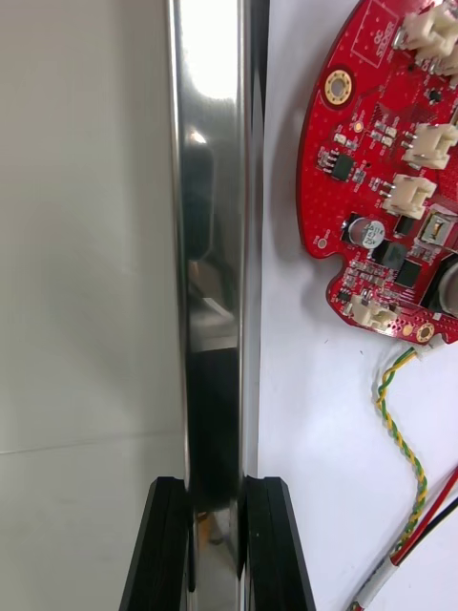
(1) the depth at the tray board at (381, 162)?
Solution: 102 mm
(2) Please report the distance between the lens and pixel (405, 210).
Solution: 105 mm
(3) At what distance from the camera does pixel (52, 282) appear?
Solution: 102 mm
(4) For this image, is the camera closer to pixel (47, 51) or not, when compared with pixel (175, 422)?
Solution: yes
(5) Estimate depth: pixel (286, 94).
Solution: 100 mm
